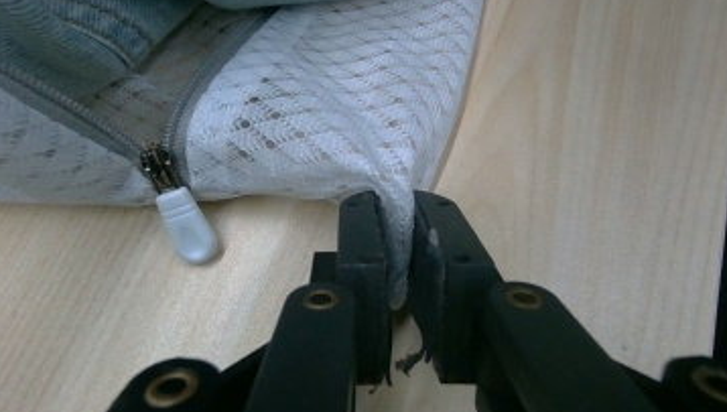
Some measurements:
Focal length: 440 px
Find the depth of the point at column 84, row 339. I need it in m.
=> 0.120 m
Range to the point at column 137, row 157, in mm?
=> 103 mm
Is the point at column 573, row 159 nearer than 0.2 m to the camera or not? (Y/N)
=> Y
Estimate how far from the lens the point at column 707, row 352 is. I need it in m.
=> 0.114 m
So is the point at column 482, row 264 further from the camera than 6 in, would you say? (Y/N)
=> N
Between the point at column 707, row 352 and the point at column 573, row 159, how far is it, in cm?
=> 6.0 cm
